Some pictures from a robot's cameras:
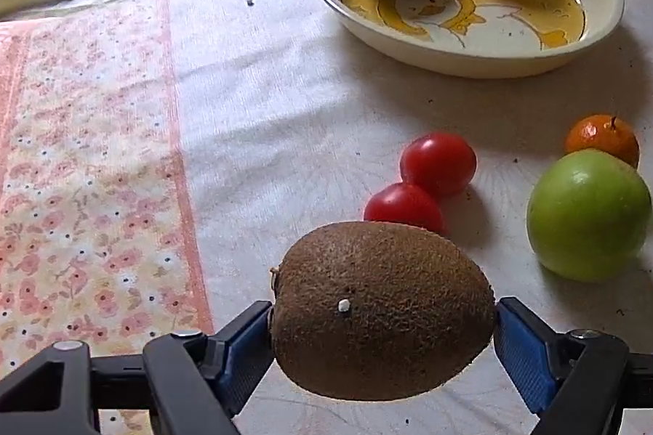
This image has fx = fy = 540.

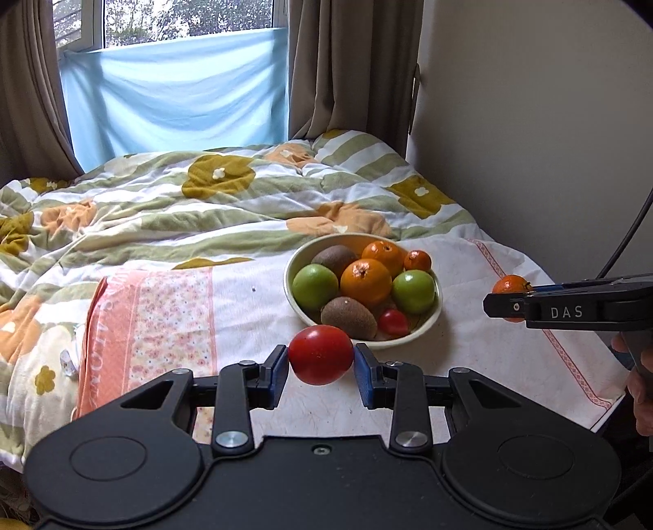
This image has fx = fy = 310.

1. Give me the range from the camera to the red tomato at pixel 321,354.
13.6cm
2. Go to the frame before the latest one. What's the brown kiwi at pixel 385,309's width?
5.5cm
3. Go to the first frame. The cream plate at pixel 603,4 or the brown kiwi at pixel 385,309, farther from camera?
the cream plate
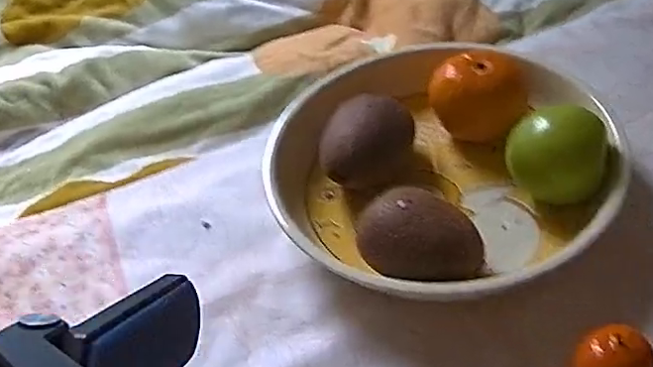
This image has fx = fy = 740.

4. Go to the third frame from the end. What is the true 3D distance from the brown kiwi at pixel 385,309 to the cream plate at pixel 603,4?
27.3cm
